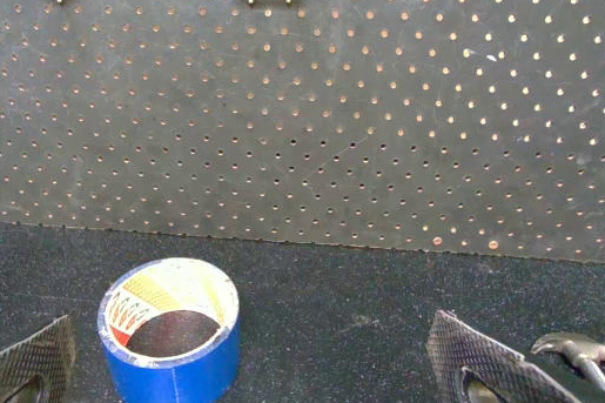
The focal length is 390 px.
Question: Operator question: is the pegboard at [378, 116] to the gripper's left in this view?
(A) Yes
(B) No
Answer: (B)

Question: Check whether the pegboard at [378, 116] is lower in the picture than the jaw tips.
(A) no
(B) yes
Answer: (A)

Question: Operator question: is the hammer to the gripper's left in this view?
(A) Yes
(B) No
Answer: (B)

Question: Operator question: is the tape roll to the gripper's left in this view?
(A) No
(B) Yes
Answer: (B)

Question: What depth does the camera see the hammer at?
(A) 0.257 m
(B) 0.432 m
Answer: (A)

